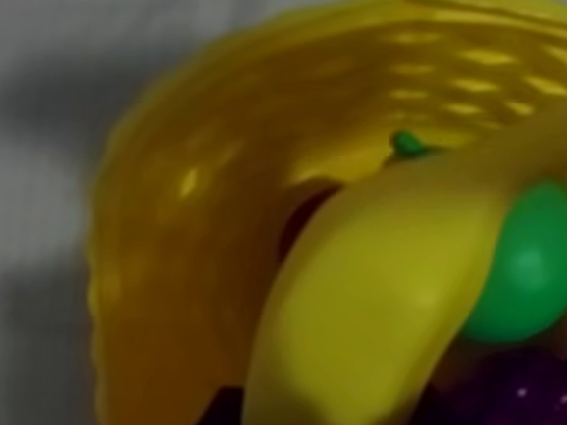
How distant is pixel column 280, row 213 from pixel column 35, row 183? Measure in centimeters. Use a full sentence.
Pixel column 35, row 183 and pixel column 280, row 213 sit about 14.0 centimeters from each other.

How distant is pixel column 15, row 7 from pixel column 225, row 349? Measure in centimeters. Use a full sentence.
Pixel column 225, row 349 and pixel column 15, row 7 sit about 22.4 centimeters from each other.

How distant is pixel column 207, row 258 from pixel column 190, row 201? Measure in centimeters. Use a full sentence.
Pixel column 190, row 201 and pixel column 207, row 258 sit about 2.2 centimeters from each other.

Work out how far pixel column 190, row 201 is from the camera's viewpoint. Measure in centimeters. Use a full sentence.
Measured from the camera, pixel column 190, row 201 is 20.8 centimeters away.

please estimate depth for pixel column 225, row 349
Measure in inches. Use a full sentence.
The distance between the lens and pixel column 225, row 349 is 8.8 inches.

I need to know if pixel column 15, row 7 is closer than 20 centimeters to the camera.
Nope.

